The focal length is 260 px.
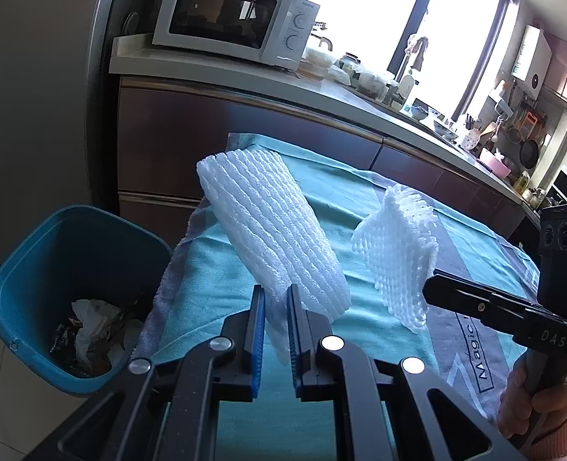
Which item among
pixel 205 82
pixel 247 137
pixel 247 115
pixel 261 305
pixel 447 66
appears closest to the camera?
pixel 261 305

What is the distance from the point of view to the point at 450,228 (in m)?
0.458

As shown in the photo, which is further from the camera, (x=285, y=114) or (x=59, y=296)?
(x=285, y=114)

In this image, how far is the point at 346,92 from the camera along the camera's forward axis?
2.826 ft

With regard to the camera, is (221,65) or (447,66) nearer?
(221,65)

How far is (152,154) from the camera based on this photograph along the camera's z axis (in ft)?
1.900

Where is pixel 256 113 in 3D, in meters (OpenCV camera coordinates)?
(-0.062, -0.275, 0.572)

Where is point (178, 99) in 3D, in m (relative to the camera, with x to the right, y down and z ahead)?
(-0.232, -0.293, 0.503)

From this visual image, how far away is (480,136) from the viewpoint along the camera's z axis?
1.333 meters

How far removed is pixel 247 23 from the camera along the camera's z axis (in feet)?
1.839

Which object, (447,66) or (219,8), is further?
(447,66)

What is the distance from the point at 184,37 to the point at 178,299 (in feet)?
2.350

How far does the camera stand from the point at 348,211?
33.4cm

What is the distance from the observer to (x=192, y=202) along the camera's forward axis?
2.312 feet

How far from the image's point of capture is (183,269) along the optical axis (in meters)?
0.209

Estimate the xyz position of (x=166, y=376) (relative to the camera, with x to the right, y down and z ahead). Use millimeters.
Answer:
(-36, 46, 68)

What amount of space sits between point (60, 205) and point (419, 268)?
74.5cm

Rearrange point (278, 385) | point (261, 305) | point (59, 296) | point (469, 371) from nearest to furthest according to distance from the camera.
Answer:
point (261, 305) < point (278, 385) < point (469, 371) < point (59, 296)

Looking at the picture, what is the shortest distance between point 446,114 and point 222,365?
200.4cm

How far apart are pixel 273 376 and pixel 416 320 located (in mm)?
109

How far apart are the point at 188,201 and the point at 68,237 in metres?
0.458

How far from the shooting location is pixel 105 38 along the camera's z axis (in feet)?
1.110

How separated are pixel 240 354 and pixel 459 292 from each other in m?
0.129
